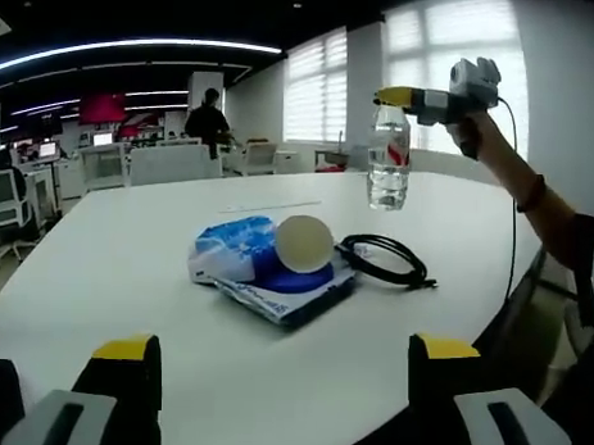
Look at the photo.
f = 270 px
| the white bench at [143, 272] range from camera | 34.3 centimeters |
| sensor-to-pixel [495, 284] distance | 31.9 centimeters |
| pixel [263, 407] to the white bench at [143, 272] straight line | 27.3 centimeters |
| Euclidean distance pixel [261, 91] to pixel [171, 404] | 588.3 centimeters |
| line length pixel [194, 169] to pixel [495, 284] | 144.9 centimeters |
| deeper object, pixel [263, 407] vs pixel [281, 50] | pixel [281, 50] |
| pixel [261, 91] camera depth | 523.7 centimeters |
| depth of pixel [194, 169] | 141.6 centimeters |
